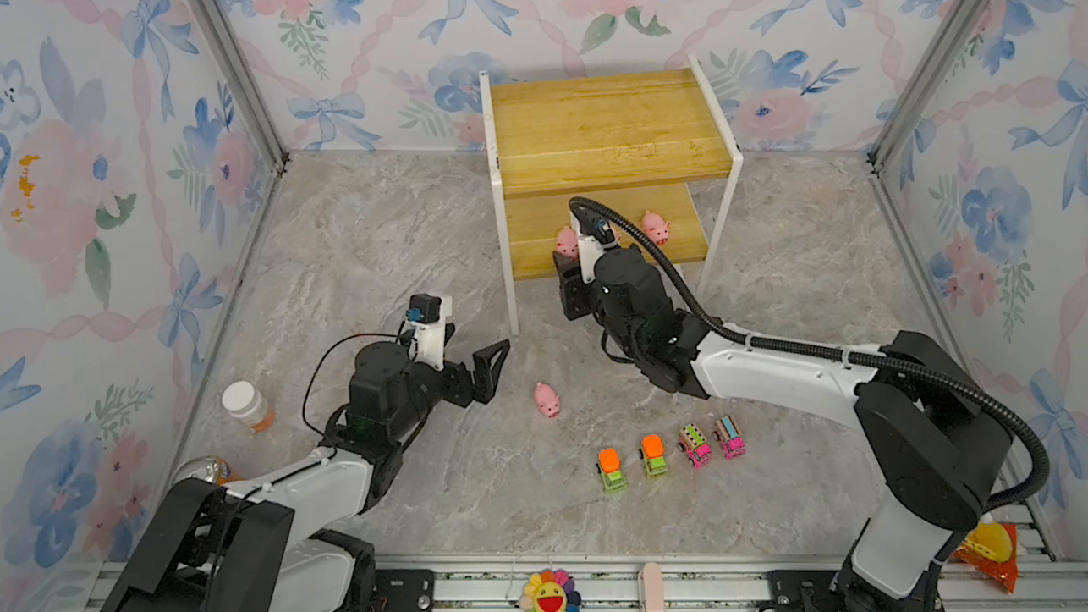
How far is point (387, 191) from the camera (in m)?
1.174
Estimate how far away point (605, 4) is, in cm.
101.7
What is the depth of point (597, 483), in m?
0.843
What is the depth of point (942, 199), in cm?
108.1
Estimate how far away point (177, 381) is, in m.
0.950
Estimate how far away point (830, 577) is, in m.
0.769
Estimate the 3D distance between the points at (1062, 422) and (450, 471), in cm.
81.4
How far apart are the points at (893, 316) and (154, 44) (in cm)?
118.1
